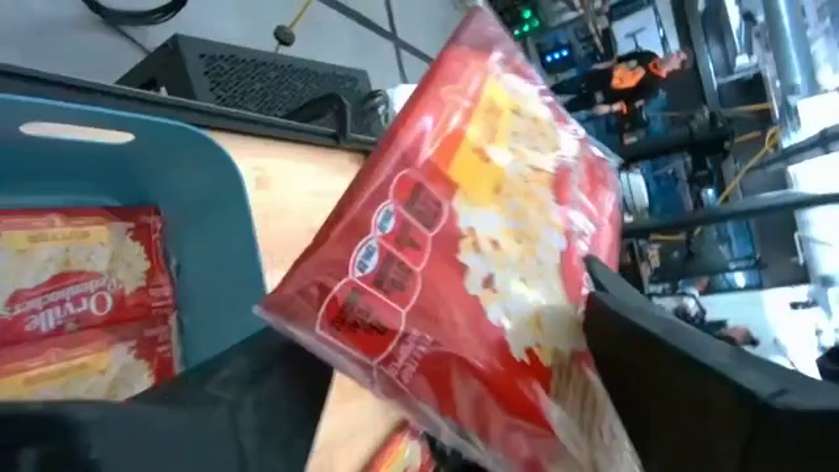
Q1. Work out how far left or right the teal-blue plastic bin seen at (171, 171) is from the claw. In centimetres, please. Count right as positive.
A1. -21

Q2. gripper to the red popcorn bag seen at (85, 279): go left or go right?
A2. left

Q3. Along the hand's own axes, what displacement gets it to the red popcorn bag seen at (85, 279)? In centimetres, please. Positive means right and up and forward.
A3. -26, -8, 19

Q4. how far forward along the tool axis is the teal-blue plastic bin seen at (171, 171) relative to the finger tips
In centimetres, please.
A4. 24

